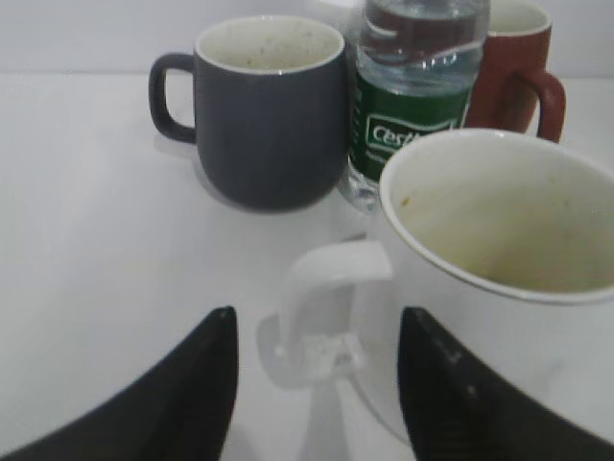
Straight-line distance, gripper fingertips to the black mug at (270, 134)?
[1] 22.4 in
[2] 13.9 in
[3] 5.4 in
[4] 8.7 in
3
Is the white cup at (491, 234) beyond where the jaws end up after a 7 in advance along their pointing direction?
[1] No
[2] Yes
1
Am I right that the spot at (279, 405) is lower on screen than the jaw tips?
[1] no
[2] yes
2
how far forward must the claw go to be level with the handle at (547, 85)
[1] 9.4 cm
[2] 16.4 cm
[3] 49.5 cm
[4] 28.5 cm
2
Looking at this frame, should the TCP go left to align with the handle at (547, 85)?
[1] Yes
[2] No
2
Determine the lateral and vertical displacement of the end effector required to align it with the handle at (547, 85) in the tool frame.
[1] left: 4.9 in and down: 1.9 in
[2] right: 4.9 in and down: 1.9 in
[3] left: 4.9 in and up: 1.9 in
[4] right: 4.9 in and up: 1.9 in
4
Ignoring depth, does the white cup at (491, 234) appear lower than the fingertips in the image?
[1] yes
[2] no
2
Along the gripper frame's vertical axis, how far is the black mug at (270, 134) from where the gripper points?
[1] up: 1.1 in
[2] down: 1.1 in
1
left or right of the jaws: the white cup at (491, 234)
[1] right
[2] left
1
